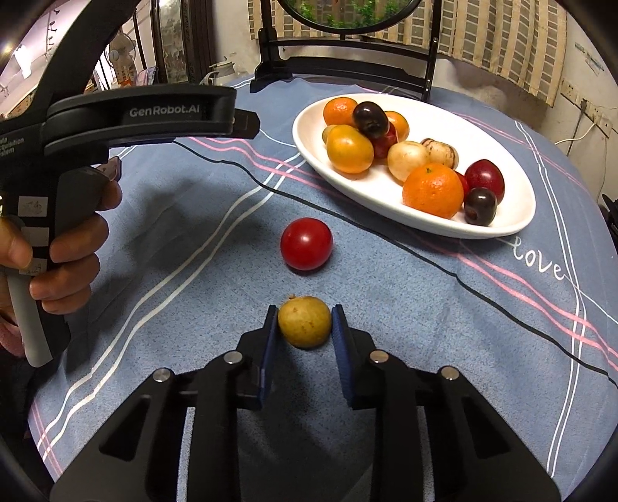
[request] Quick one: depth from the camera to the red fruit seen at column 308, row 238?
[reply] 13.2 centimeters
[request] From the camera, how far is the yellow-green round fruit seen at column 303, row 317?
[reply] 10.7 centimeters
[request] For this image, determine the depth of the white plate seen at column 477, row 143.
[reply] 21.5 centimeters
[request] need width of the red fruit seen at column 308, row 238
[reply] 3.0 centimeters
